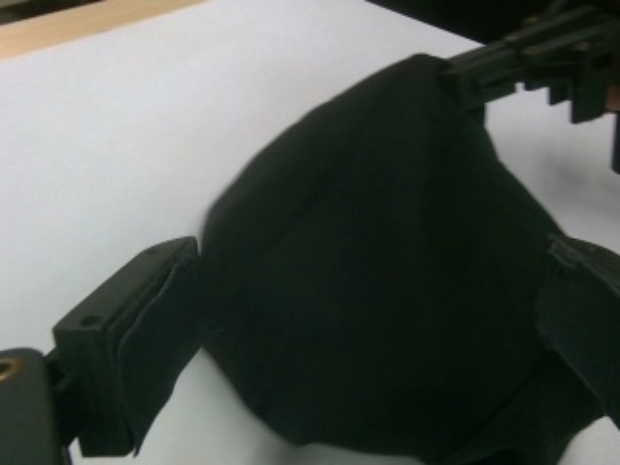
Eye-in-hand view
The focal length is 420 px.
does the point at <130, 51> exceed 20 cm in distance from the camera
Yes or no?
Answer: Yes
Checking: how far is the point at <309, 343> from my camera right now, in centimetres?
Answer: About 18.0 cm
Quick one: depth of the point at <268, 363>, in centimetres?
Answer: About 17.7 cm
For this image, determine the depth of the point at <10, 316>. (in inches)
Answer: About 7.4 in
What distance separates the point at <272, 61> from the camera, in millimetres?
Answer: About 371 mm
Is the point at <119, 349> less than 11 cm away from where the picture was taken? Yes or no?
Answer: Yes
